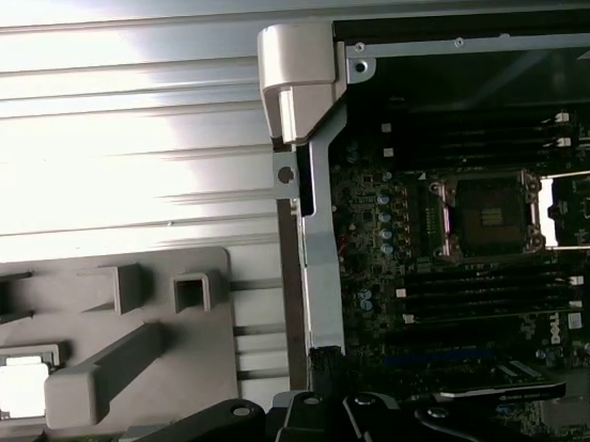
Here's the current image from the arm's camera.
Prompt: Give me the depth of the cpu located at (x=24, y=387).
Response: 0.348 m

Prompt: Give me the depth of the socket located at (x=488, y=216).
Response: 0.355 m

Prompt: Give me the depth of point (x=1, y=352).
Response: 0.351 m

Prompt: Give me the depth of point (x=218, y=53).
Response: 0.377 m

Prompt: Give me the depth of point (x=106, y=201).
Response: 0.374 m

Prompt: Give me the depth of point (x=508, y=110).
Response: 0.358 m

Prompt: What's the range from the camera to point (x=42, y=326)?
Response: 0.365 m

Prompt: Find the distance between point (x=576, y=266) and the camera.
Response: 0.356 m

